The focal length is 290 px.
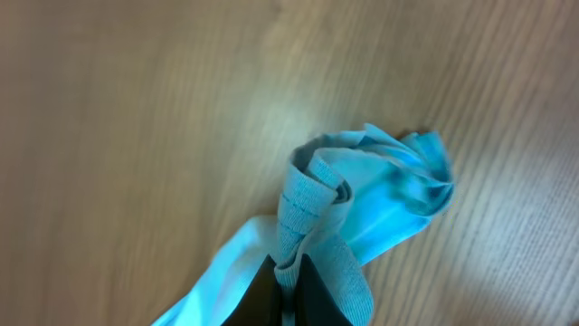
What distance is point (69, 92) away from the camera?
346 millimetres

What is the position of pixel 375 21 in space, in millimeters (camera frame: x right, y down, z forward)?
(81, -128, 265)

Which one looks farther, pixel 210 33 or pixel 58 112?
pixel 58 112

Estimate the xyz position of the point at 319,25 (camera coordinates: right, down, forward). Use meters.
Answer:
(0.031, -0.128, 0.276)

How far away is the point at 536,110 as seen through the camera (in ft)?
0.809

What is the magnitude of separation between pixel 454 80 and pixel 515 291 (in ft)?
0.658

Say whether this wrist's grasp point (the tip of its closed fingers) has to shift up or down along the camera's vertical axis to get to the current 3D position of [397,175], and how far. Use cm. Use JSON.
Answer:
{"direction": "up", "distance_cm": 2.3}

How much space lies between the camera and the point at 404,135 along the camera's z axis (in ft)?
0.890

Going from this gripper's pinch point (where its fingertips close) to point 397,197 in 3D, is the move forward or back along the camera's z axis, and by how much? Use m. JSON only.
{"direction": "forward", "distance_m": 0.172}

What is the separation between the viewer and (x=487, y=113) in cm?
25.5

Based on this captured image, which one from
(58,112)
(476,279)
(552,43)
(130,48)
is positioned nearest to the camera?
(552,43)

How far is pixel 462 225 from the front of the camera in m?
0.270

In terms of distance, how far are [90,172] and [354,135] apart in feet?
1.031

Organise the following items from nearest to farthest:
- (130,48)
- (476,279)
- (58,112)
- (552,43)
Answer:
(552,43)
(476,279)
(130,48)
(58,112)

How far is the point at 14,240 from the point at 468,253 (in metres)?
0.551

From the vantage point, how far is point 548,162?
249mm

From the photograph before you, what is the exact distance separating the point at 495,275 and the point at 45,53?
541mm

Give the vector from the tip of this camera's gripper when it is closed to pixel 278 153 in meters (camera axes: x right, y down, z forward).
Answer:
(-0.009, -0.043, 0.205)

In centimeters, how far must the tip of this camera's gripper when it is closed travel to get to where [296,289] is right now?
2.3

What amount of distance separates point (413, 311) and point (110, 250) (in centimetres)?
35.4

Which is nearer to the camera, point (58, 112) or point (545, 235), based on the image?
point (545, 235)

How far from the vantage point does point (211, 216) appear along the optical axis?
1.066ft

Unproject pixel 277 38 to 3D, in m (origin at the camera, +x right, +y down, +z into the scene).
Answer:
(-0.009, -0.120, 0.286)

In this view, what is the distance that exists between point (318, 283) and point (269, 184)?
0.236m

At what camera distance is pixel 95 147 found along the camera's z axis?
13.67 inches

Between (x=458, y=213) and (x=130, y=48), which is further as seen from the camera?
(x=130, y=48)

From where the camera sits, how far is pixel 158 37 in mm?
313
